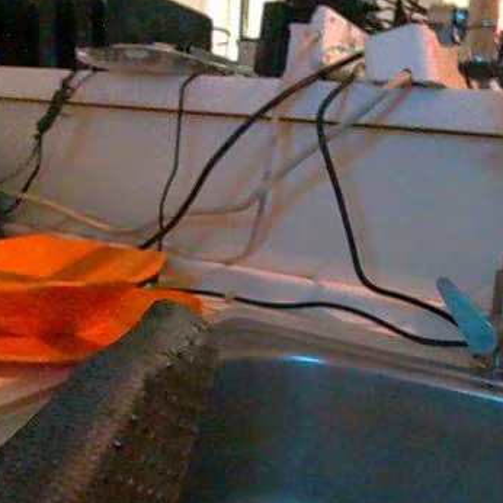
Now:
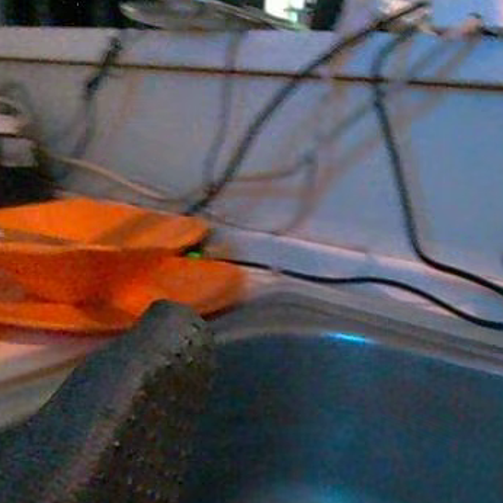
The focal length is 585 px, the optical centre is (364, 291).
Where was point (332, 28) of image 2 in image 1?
[278, 75]
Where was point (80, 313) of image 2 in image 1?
[48, 345]
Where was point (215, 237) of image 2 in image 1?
[171, 268]
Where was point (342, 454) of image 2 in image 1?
[299, 466]
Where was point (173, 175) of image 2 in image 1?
[126, 208]
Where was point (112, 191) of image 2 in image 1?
[63, 224]
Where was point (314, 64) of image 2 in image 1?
[263, 108]
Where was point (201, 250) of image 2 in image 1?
[157, 281]
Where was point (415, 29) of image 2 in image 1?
[353, 78]
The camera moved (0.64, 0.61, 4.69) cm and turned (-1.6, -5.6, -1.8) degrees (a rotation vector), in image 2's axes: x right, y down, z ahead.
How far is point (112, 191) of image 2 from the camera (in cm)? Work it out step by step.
Match in image 1: (63, 224)
Lens distortion: small
Corrected for the turn = (63, 224) rotated by (1.6, 5.6, 1.8) degrees = (133, 202)
Parallax in x = 133 − 112 = 21 px
Pixels from centre = 133 − 364 = -231 px
Depth = (focal length × move right − pixels from centre × move ahead) / parallax = (585 × 0.64 − (-231) × 4.69) / 21 = (374.4 − (-1083.39)) / 21 = 1457.79 / 21 = 69.4 cm
